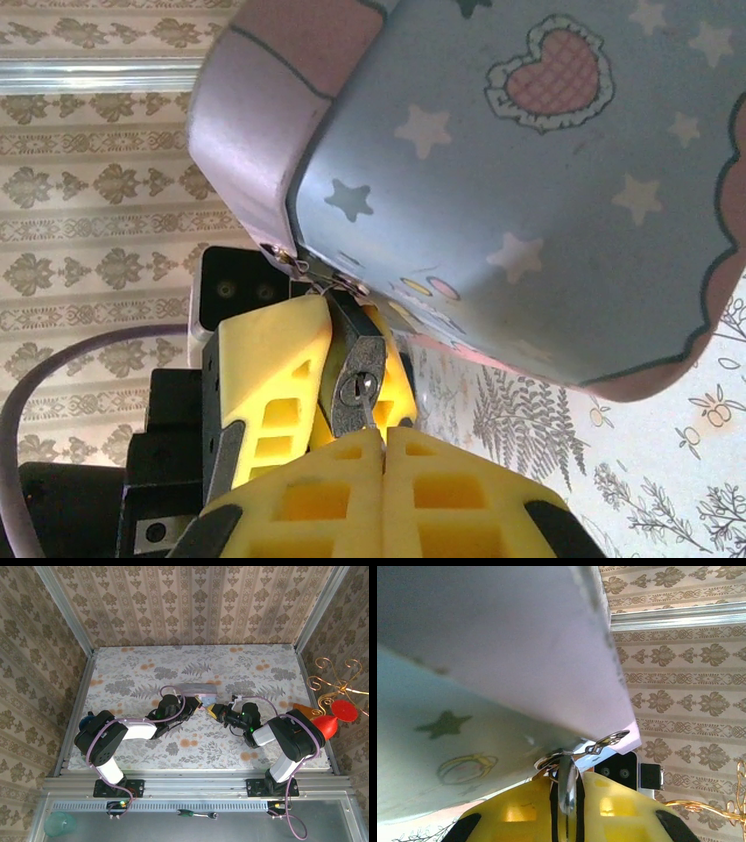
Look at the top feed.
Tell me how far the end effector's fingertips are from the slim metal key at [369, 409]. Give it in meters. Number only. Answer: 0.029
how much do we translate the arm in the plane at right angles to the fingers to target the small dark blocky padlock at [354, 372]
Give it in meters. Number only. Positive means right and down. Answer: [-0.006, -0.001]
